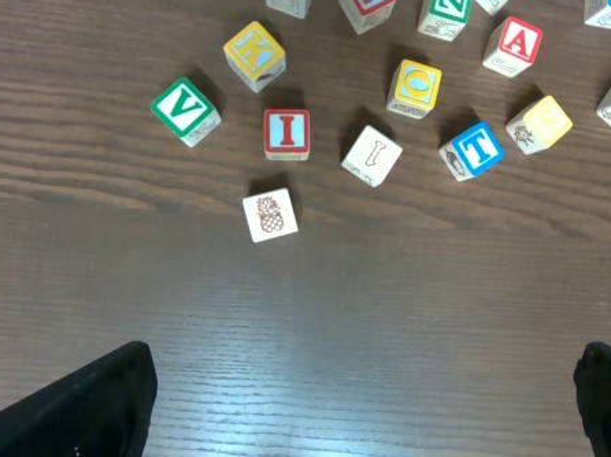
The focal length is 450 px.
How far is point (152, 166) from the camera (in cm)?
31.2
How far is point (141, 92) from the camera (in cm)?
31.4
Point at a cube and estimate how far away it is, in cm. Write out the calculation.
Location: (540, 123)
Opposite edges: (524, 108), (553, 144)
Apparent span = √((553 - 524)² + (144 - 108)²) = 46 px
True span ≈ 3.4 cm
Distance = focal length × true span / apparent span = 450 × 3.4 / 46 = 33.3 cm
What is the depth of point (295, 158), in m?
0.313
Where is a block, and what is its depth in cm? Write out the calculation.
Location: (254, 51)
Opposite edges: (237, 73), (274, 40)
Apparent span = √((274 - 237)² + (73 - 40)²) = 50 px
True span ≈ 3.3 cm
Distance = focal length × true span / apparent span = 450 × 3.3 / 50 = 29.7 cm
